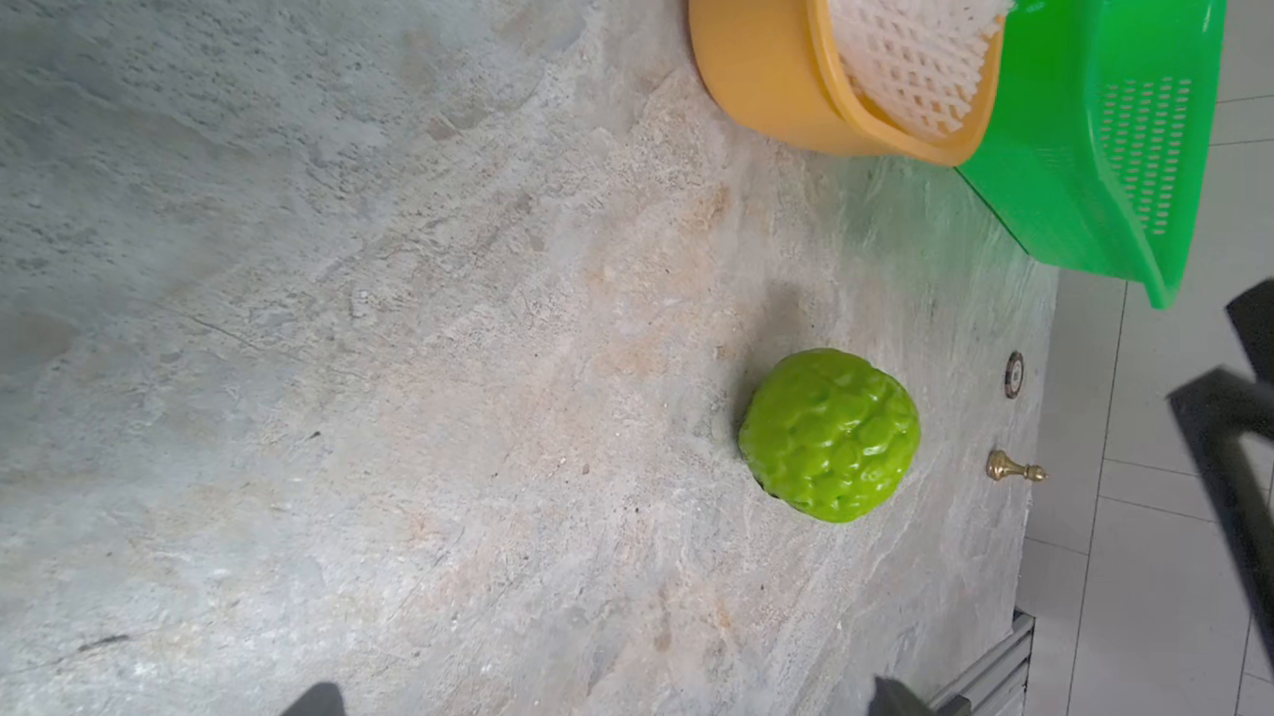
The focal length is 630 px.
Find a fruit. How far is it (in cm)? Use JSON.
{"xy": [829, 434], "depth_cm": 25.5}
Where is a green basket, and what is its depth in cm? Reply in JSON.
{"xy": [1092, 157], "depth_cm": 30.7}
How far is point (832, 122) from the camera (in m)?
0.224
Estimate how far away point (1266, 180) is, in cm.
56.2
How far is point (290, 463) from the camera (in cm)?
16.6
